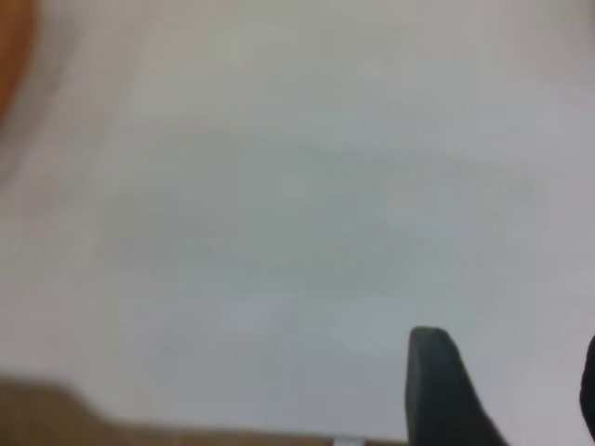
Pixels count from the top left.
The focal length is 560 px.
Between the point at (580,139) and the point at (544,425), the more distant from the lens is the point at (580,139).
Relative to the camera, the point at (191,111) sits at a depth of 49.9 cm.
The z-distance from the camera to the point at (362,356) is 41.8 cm.
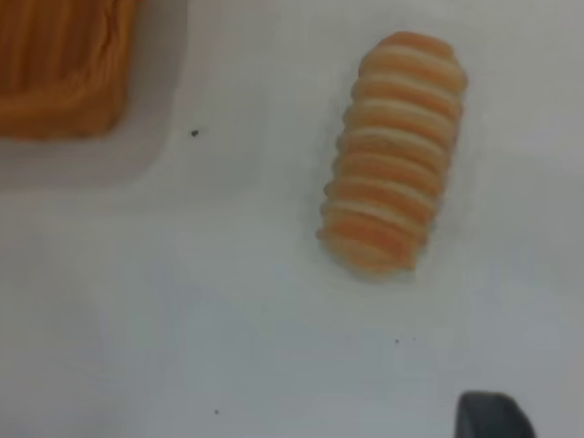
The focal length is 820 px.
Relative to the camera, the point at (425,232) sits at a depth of 44.4 cm.
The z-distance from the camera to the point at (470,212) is 47.2 cm.
